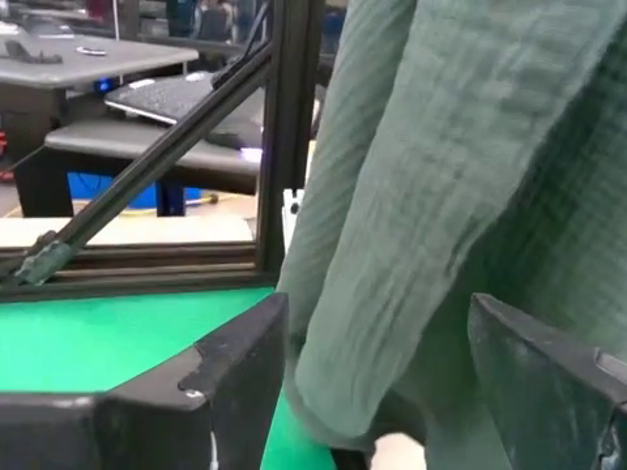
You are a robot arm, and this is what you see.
> Need depth of the spot at pixel (x=129, y=264) from the camera.
It's about 16.9 inches away.
> the depth at the spot at pixel (x=21, y=162)?
It's 24.6 inches away.
> Compare the depth of the spot at pixel (x=41, y=115) and the spot at pixel (x=220, y=298). Which is farther?
That would be the spot at pixel (x=41, y=115).
> What is the depth value of the spot at pixel (x=42, y=65)?
The camera is 24.8 inches from the spot at pixel (x=42, y=65).
> Quick check: how far is the spot at pixel (x=41, y=115) from the spot at pixel (x=220, y=298)?
That's roughly 16.1 inches.
